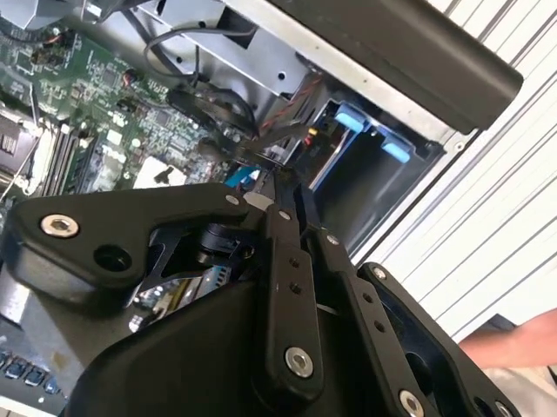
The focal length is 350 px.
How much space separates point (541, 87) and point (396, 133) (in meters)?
0.219

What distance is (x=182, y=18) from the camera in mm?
225

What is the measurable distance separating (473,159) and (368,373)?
0.338 m

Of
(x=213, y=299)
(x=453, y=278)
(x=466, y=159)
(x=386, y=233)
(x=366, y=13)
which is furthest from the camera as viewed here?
(x=453, y=278)

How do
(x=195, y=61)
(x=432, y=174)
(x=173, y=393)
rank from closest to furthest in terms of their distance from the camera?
(x=173, y=393)
(x=432, y=174)
(x=195, y=61)

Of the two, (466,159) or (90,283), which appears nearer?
(90,283)

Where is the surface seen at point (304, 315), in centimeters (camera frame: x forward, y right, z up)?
(7.7, 0.6, -2.5)

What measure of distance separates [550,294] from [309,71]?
1.876ft

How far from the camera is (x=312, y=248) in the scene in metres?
0.124

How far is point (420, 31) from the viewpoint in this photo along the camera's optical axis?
0.156 meters

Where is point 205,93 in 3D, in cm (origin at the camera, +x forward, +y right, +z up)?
(31.5, -6.5, 10.4)

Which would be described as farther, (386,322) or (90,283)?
(386,322)

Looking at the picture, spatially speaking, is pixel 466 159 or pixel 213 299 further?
pixel 466 159

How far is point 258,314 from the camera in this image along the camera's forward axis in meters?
0.078

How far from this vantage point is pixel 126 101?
1.091 ft

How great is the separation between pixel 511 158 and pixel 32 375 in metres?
0.543

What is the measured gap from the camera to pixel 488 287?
0.419m

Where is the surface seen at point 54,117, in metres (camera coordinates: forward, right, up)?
(0.345, -0.226, 0.090)

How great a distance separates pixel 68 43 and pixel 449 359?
0.377 meters

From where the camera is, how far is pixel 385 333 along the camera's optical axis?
0.084 m

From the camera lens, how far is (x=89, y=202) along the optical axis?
80mm

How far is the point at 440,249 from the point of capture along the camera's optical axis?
0.399 meters

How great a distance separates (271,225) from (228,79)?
0.821ft
